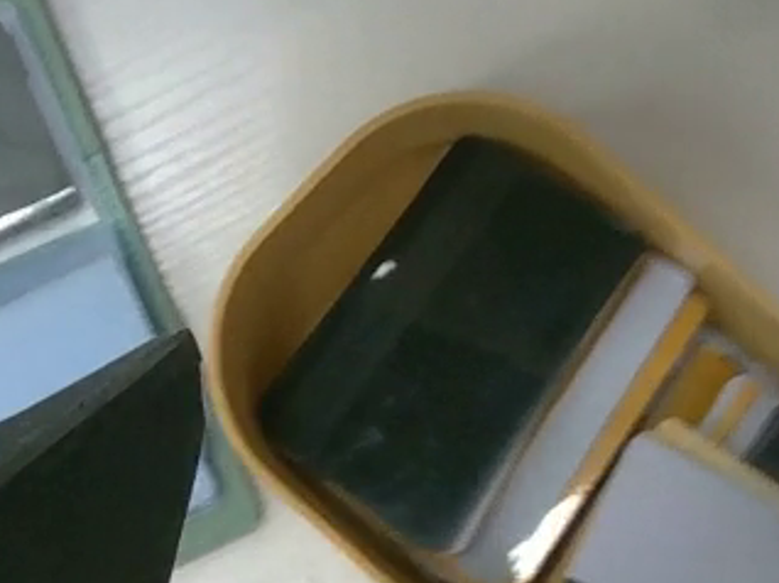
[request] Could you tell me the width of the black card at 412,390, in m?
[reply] approx. 0.053 m
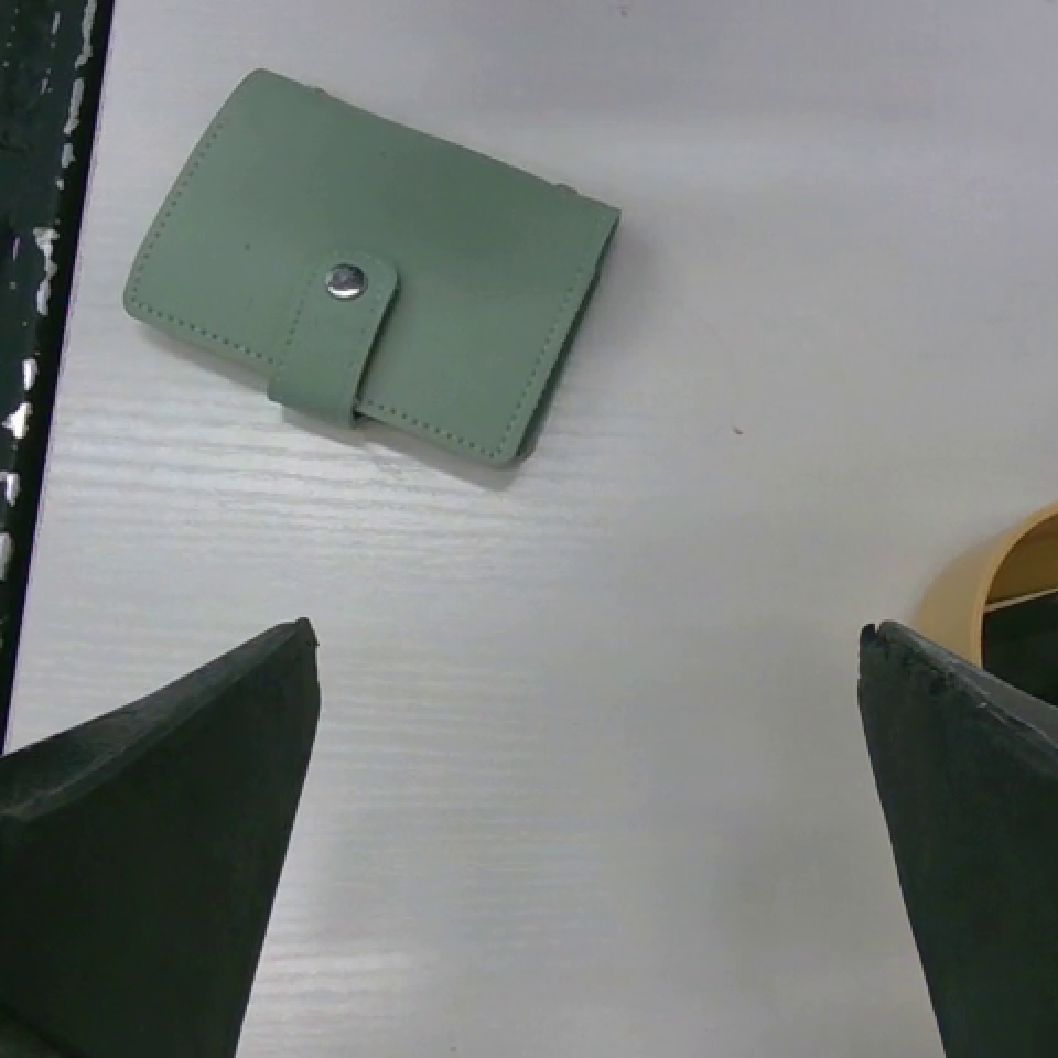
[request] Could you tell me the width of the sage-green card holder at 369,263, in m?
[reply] approx. 0.106 m
